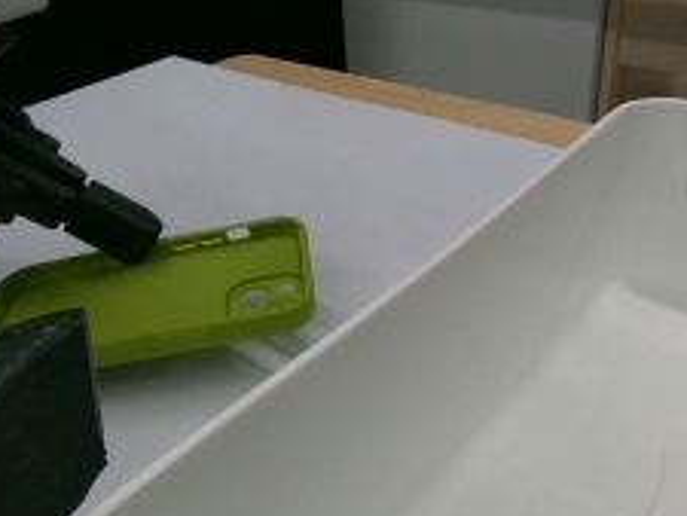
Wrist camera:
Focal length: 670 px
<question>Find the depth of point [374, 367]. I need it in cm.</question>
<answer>about 18.2 centimetres</answer>
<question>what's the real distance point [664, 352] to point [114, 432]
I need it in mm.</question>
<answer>about 234 millimetres</answer>
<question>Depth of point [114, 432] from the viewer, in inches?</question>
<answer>about 10.8 inches</answer>
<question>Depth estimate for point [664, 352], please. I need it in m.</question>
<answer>about 0.278 metres</answer>
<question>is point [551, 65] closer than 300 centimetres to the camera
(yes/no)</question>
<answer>yes</answer>
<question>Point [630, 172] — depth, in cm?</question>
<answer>about 28.0 centimetres</answer>
